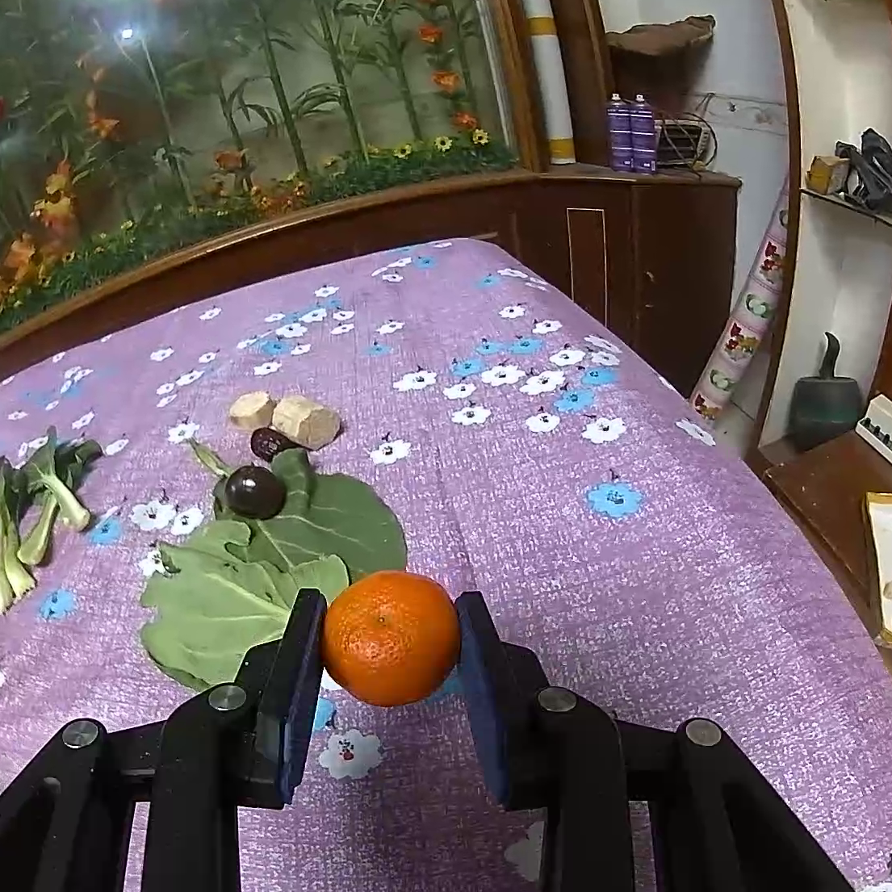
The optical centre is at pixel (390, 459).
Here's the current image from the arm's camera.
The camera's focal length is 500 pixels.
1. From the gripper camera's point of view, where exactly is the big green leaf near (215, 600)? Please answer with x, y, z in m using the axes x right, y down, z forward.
[-0.070, 0.052, 0.192]
